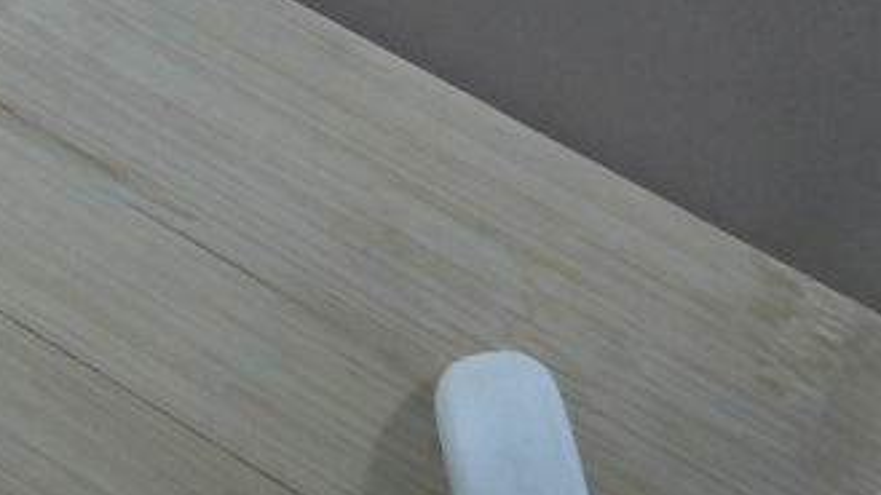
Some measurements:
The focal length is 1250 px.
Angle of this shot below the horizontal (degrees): 74
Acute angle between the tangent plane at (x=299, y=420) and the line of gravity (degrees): 89
